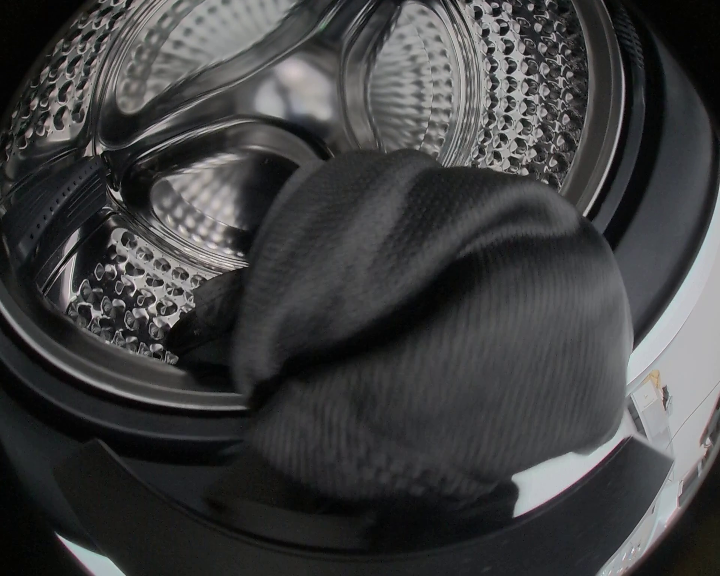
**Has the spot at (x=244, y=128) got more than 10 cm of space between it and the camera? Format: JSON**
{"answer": true}

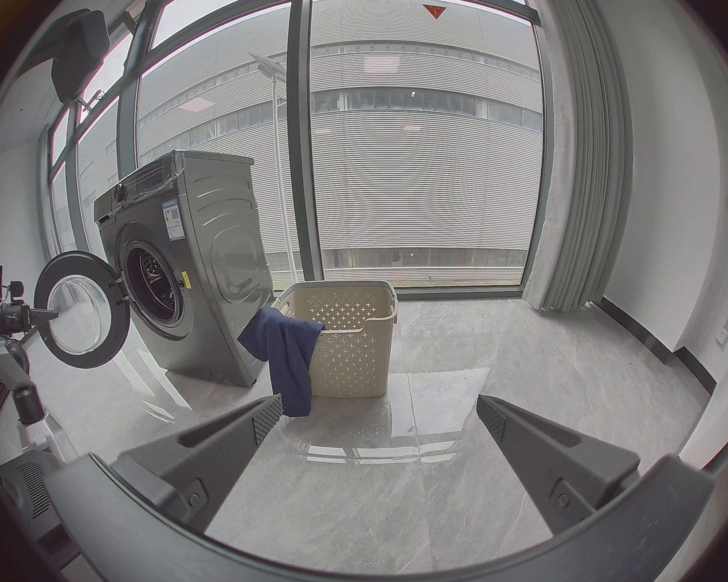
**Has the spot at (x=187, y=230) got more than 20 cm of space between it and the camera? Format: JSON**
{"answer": true}

